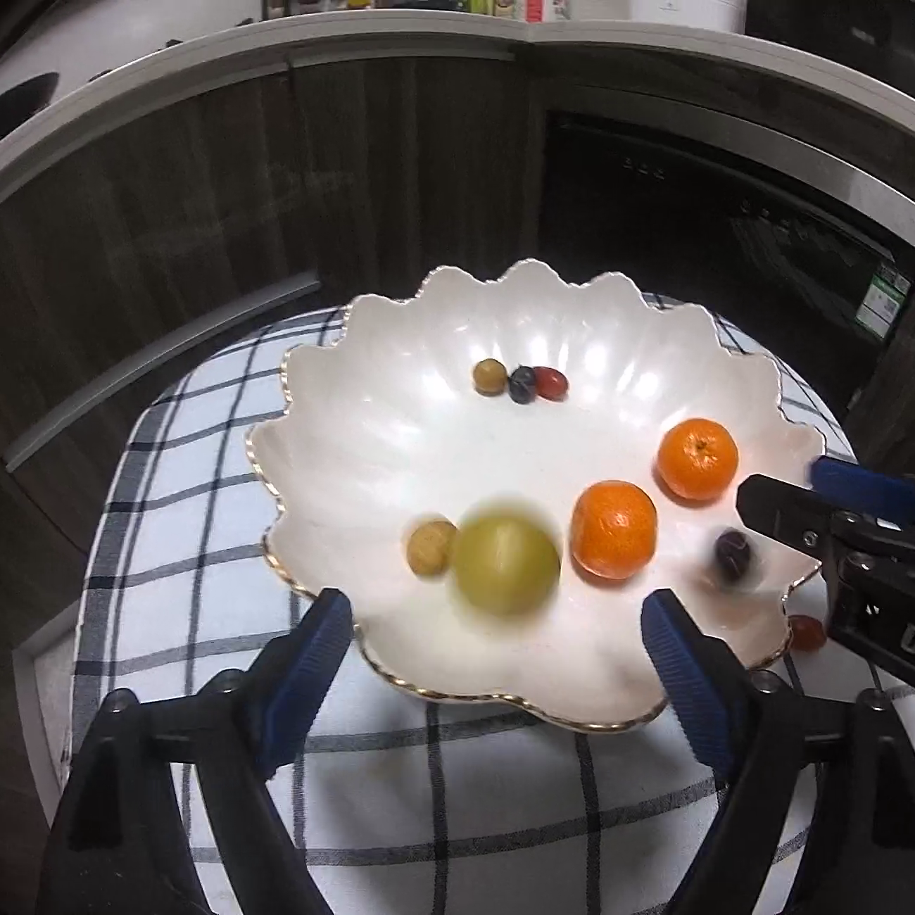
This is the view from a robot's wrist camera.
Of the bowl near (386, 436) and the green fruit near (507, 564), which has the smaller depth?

The green fruit

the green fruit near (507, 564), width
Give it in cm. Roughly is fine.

4 cm

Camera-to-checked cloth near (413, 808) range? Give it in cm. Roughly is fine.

14 cm

